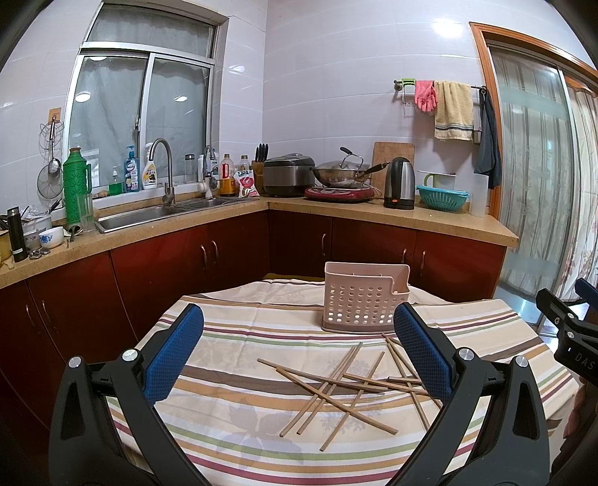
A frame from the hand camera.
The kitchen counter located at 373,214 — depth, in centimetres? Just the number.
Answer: 84.8
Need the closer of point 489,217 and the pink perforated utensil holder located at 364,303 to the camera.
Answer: pink perforated utensil holder located at 364,303
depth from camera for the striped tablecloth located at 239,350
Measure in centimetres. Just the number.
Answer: 41.4
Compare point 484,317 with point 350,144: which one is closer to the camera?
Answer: point 484,317
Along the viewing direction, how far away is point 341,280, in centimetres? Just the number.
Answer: 43.8
